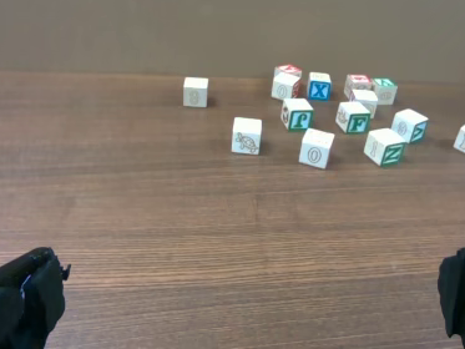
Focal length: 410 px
Operator: open gripper how much for the green-faced cube at [384, 148], in centimetres? Round it. Don't use digits.
Robot: four centimetres
